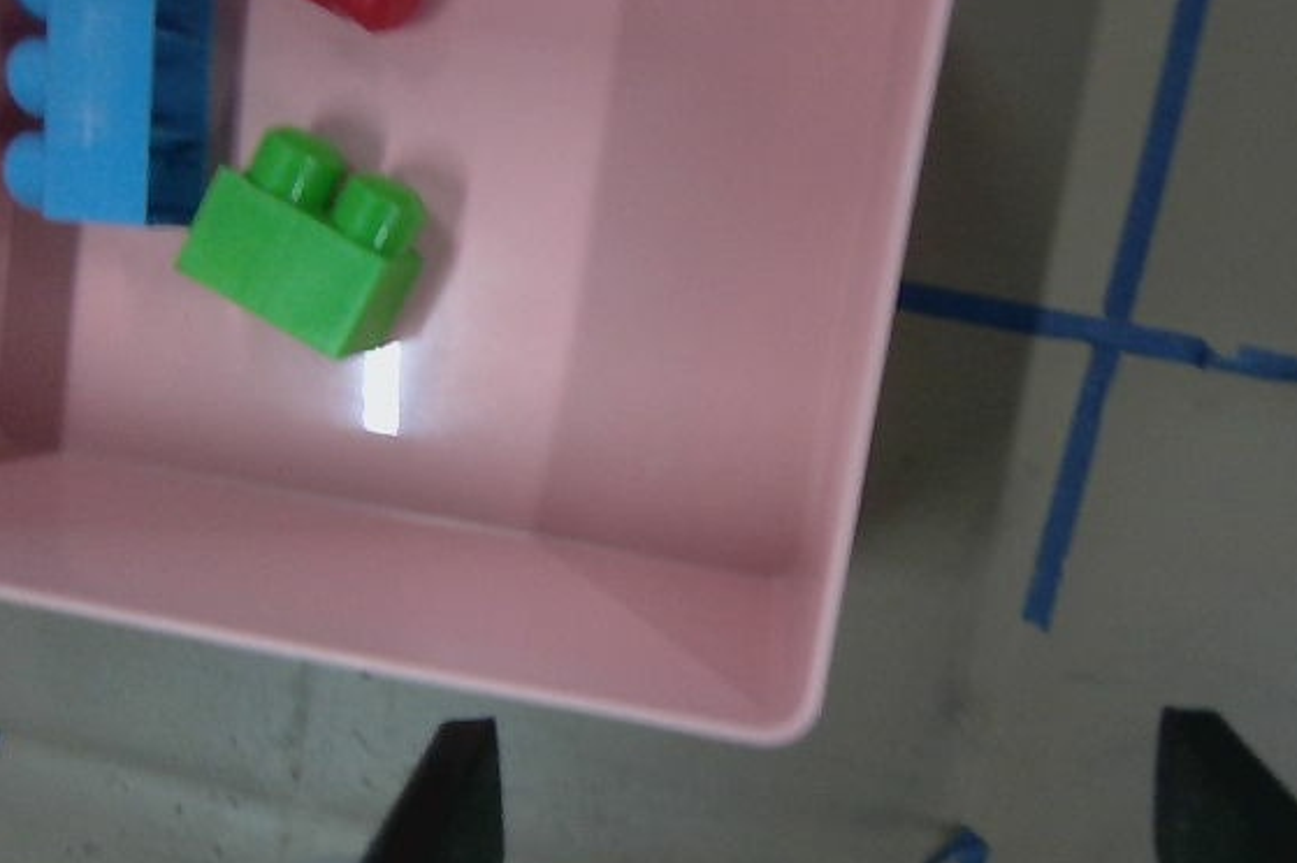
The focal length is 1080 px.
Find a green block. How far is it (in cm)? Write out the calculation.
Location: (302, 247)
Edge pixels: (267, 319), (347, 175)
Size in pixels = sqrt((347 - 267)^2 + (319 - 175)^2) = 165 px
True size ≈ 5.4 cm
Distance from the camera = focal length * true size / size in pixels = 1080 * 5.4 / 165 = 35.3 cm
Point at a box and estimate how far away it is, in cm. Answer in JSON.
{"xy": [653, 96], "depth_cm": 36.4}
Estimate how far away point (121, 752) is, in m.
0.412
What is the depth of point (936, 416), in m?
0.369
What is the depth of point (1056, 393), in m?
0.364
